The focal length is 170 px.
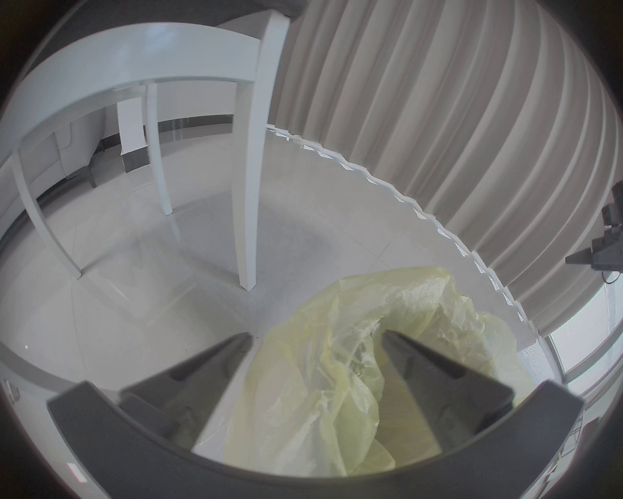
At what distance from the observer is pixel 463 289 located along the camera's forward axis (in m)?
0.592

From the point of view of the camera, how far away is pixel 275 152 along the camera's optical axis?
984 millimetres

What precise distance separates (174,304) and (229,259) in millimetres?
166

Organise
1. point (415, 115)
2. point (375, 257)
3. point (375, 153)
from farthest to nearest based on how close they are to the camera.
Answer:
point (375, 153) → point (415, 115) → point (375, 257)

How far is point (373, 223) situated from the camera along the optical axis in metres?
0.699

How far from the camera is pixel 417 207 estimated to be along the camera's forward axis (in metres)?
1.005

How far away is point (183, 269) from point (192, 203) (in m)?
0.268

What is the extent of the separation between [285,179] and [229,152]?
435 mm

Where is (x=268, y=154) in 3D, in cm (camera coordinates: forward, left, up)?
(92.6, 25.8, 58.6)

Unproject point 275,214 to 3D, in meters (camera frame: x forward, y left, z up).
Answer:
(0.556, 0.119, 0.121)

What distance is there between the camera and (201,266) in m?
0.358

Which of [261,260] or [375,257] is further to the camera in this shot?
[375,257]

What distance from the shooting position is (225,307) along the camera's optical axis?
1.036 feet

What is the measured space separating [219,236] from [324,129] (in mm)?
1219

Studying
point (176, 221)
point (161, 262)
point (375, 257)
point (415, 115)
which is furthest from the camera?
point (415, 115)

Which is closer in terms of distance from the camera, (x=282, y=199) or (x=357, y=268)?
(x=357, y=268)

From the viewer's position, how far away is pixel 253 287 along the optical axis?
0.365m

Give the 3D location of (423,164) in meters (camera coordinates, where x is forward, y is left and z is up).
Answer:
(0.847, -0.696, 0.529)

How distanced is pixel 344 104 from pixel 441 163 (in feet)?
2.529

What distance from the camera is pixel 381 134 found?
37.00 inches

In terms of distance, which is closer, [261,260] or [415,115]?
[261,260]

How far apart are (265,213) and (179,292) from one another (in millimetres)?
349

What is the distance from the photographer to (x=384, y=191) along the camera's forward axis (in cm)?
102.0
